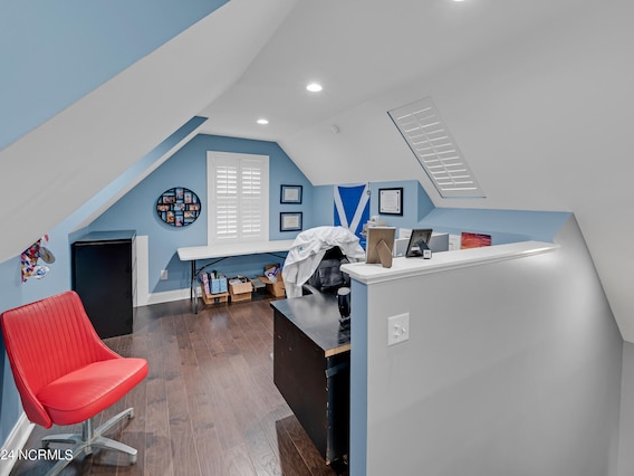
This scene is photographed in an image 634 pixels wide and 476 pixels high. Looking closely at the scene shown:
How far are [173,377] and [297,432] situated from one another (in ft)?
4.37

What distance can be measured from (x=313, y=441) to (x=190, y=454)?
2.53ft

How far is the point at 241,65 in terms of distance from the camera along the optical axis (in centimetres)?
227

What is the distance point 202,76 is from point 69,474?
2.29m

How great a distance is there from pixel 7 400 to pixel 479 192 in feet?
12.4

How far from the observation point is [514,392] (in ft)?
6.68

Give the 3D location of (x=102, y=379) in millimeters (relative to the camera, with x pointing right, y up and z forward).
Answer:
(-1266, -835, 2034)

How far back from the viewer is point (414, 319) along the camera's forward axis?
154 centimetres

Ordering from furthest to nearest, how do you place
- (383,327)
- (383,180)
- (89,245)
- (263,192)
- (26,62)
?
(263,192) → (383,180) → (89,245) → (383,327) → (26,62)

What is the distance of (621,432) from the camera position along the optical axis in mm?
3193

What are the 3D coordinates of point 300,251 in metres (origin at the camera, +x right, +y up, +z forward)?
(-0.16, -0.14, 3.42)

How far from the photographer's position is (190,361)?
3265 millimetres

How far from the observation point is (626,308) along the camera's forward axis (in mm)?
2799

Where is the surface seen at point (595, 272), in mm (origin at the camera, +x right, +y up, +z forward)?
(2345, -286, 2706)

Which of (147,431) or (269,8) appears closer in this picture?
(269,8)

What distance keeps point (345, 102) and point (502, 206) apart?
177cm

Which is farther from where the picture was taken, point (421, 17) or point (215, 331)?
point (215, 331)

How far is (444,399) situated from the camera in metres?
1.69

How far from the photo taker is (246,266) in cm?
548

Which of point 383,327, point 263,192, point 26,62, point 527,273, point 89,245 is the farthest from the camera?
point 263,192

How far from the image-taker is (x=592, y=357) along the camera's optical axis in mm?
2739

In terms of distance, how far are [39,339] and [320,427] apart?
1.73 m
